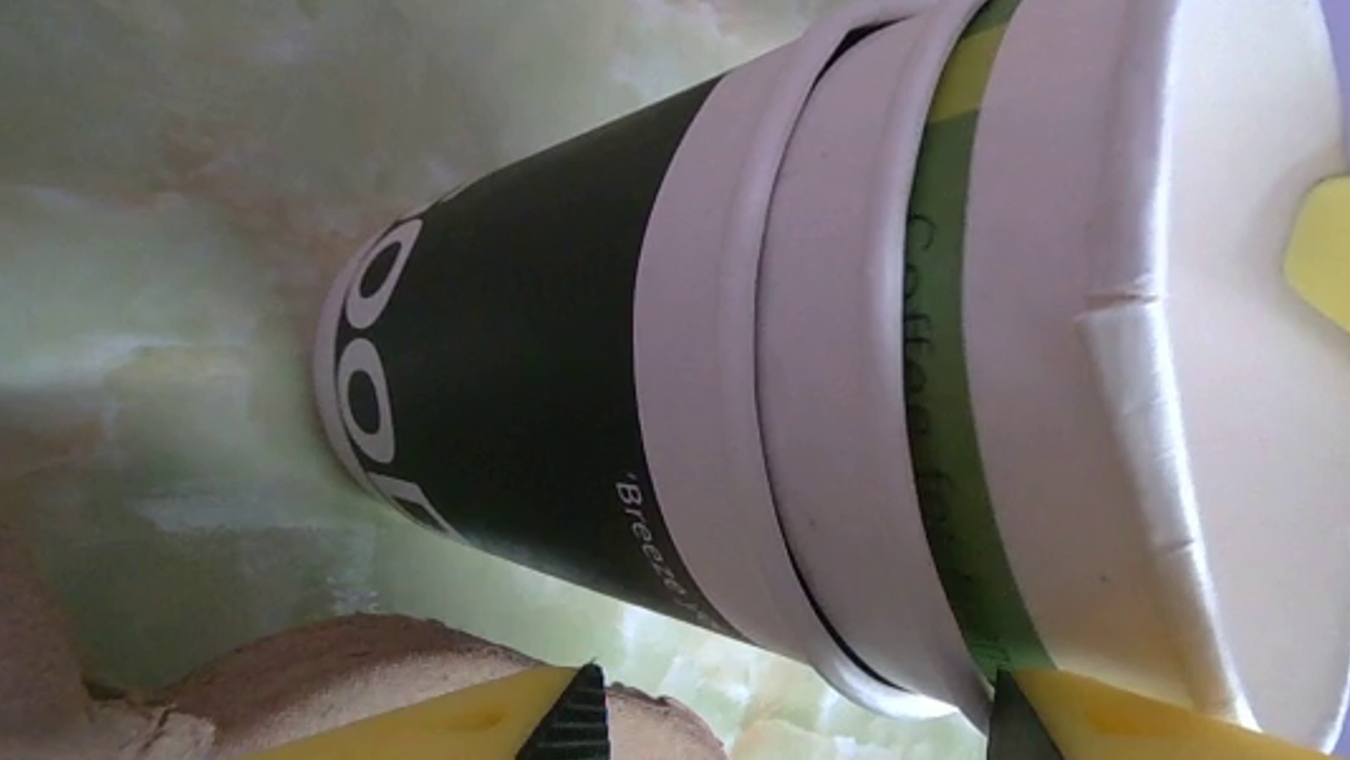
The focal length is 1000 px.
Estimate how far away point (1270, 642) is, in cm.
9.6
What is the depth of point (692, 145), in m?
0.098
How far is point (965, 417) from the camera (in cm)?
7.7
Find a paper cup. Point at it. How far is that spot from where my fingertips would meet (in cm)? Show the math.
Where the fingertips would meet: pixel (796, 652), depth ≈ 9.5 cm
Paper cup: pixel (831, 253), depth ≈ 8.2 cm
Ahead = object depth - fingertip depth = 8.2 - 9.5 = -1.3 cm
Right of the fingertips ≈ 0.3 cm
Down from the fingertips ≈ -3.7 cm
Straight-line distance = √(ahead² + right² + down²) = √((-1.3)² + 0.3² + (-3.7)²) = 3.9 cm
